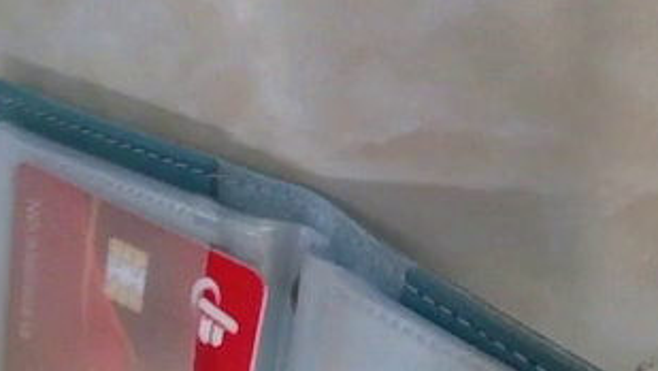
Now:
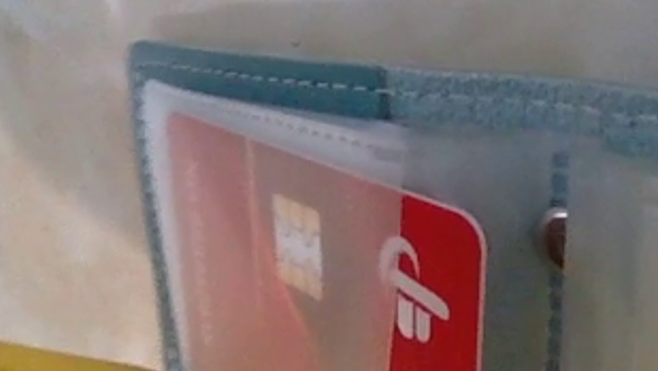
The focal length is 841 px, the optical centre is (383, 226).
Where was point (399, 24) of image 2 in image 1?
[139, 57]
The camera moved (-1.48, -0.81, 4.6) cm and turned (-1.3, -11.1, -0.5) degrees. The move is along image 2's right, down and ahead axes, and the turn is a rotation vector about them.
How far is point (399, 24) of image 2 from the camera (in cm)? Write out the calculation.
Same point in image 1: (139, 57)
Lens distortion: small
With the camera's turn undone = (139, 57) rotated by (1.3, 11.1, 0.5) degrees = (309, 42)
Parallax in x = 309 - 399 = -90 px
Pixels from centre = 309 - 383 = -74 px
Depth = (focal length × move right - pixels from centre × move ahead) / parallax = (841 × (-1.48) - (-74) × 4.6) / (-90) = (-1244.68 - (-340.4)) / (-90) = -904.28 / (-90) = 10.0 cm
